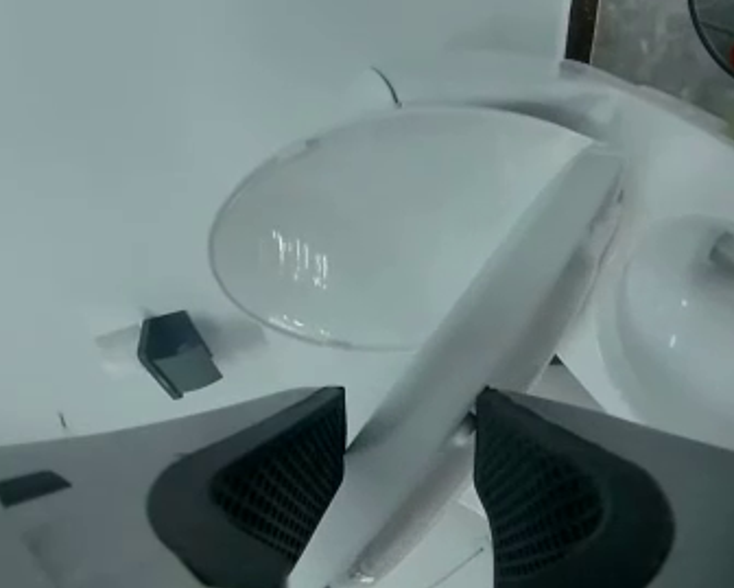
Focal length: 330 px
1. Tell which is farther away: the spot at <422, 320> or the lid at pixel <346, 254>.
the spot at <422, 320>
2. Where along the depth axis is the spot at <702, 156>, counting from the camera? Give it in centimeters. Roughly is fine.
about 18 cm
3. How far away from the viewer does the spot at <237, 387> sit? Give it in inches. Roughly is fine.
about 37 in
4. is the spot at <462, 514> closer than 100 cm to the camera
no
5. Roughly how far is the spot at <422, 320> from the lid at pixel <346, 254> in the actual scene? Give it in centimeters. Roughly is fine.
about 16 cm
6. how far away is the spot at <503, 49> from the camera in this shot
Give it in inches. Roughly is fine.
about 20 in
